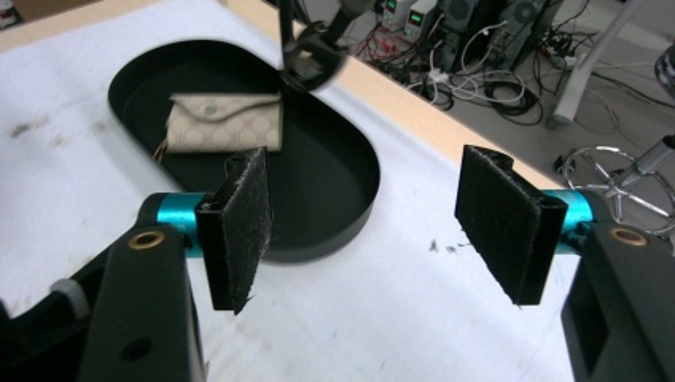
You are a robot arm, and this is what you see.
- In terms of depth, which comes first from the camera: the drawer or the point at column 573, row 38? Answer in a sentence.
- I'd need a view that shows the drawer, and this one doesn't.
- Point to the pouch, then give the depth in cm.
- column 222, row 121, 31.4 centimetres
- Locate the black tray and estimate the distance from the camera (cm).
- column 351, row 198, 30.2 centimetres
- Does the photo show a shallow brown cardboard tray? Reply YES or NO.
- NO
